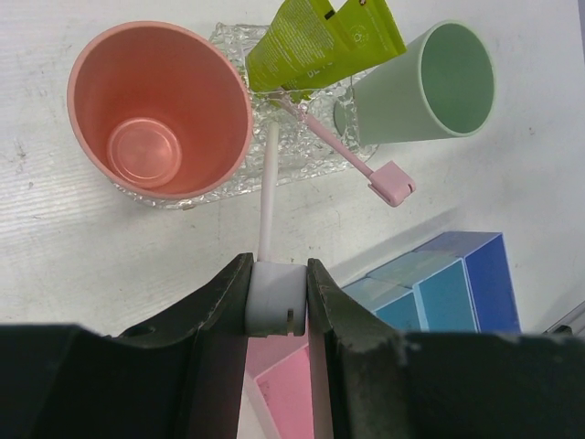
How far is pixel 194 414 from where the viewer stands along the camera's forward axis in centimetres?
6.6

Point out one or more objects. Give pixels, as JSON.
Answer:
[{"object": "tray", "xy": [214, 194]}, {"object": "held toothbrush", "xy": [268, 183]}]

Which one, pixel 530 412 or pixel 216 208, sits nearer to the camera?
pixel 530 412

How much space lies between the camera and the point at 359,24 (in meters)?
0.219

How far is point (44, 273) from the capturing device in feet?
0.868

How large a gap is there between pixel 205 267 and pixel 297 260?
9.4cm

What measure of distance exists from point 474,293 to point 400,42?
35.9cm

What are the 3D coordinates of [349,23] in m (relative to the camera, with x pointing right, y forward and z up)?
(0.037, 0.222, 0.125)

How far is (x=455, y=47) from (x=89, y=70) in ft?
0.890

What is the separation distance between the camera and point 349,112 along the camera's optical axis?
285 millimetres

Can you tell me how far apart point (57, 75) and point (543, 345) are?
32.7 cm

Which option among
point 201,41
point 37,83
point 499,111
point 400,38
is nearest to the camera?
point 201,41

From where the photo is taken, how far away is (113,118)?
264 millimetres

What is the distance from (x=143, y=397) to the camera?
5.0 centimetres

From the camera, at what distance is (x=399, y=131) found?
0.303 m

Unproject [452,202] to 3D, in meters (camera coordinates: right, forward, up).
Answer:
(0.212, 0.466, 0.027)

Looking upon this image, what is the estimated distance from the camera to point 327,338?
0.226 feet

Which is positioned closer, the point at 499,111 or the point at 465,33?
the point at 465,33
